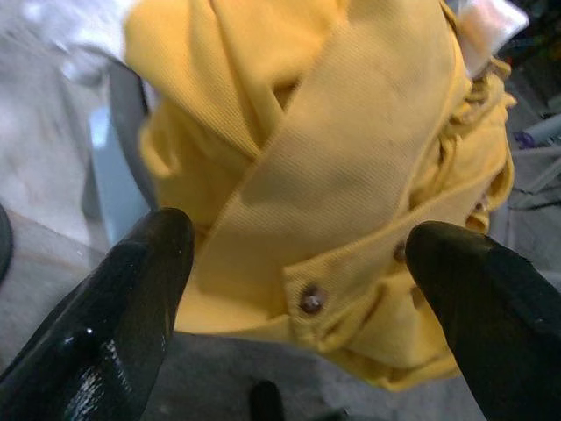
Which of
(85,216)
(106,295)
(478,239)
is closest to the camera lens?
(106,295)

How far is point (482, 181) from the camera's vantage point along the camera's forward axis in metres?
0.167

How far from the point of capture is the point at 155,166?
0.442 ft

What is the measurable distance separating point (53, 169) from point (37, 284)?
0.222 metres

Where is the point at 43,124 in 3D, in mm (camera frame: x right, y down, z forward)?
(-475, -168, 705)

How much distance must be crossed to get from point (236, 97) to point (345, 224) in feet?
0.171

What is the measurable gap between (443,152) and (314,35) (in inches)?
3.29

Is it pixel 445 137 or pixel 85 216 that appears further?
pixel 85 216

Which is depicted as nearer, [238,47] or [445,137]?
[238,47]

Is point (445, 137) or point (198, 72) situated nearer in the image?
point (198, 72)

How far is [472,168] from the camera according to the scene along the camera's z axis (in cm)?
16.4

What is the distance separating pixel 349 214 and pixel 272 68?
0.165 ft

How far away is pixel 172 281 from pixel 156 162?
0.216 ft

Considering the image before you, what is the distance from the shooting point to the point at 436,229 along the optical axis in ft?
0.316

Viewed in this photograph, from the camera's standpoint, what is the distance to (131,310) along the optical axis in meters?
0.062

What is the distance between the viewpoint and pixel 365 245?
0.405 ft

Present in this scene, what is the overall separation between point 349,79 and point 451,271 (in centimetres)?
6.0

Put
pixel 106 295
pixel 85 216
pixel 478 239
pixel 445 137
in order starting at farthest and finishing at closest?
1. pixel 85 216
2. pixel 445 137
3. pixel 478 239
4. pixel 106 295

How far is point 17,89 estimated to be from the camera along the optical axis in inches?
27.50

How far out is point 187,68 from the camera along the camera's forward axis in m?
0.111

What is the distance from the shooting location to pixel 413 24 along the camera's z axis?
0.349 feet

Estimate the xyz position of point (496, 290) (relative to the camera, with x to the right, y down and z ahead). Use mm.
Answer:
(41, 15, 68)

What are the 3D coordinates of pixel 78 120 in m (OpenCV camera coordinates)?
(-0.422, -0.184, 0.735)
